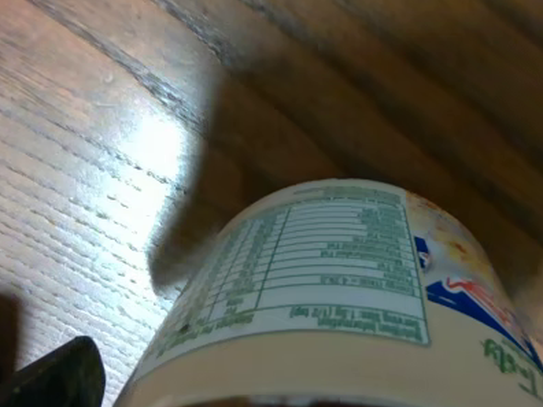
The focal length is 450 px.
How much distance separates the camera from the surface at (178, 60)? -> 0.089 m.
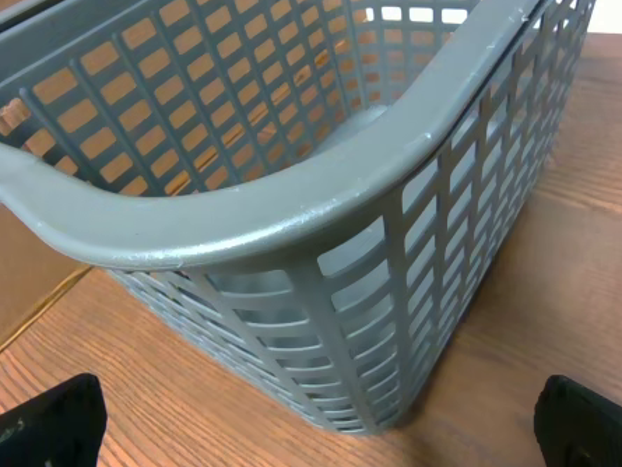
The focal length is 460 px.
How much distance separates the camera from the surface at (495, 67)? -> 0.134 m.
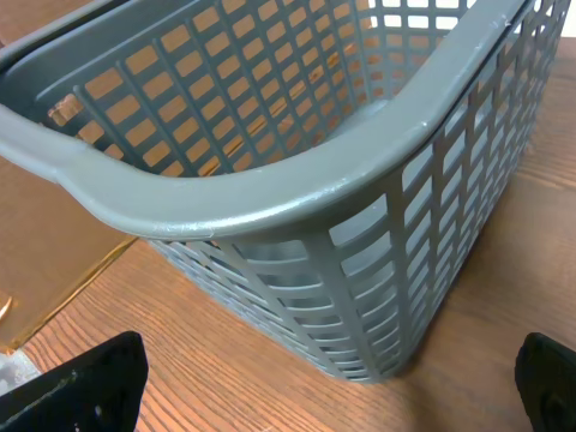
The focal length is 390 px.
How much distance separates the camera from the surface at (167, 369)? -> 0.395 m.
